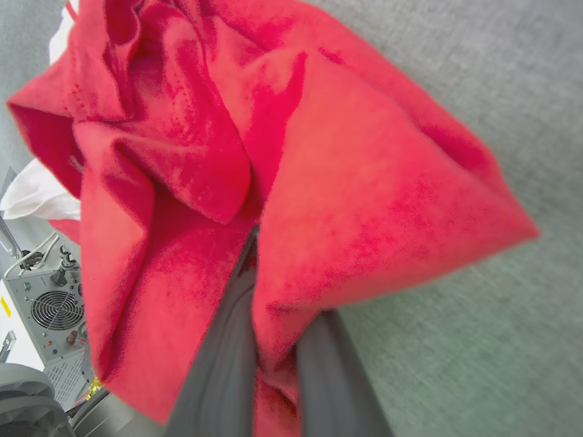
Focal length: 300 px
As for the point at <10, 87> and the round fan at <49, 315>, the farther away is the round fan at <49, 315>.
